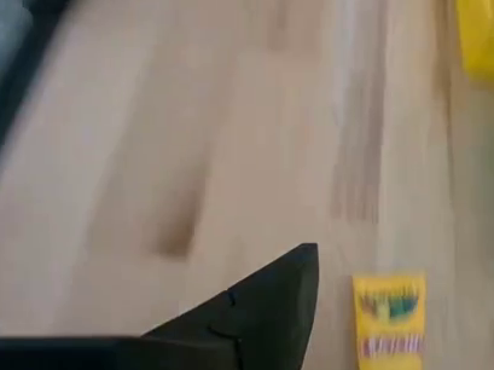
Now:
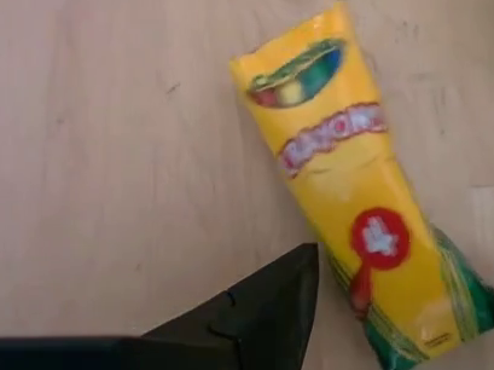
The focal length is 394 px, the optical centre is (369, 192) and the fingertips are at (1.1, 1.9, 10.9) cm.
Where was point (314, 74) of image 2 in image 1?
[398, 305]
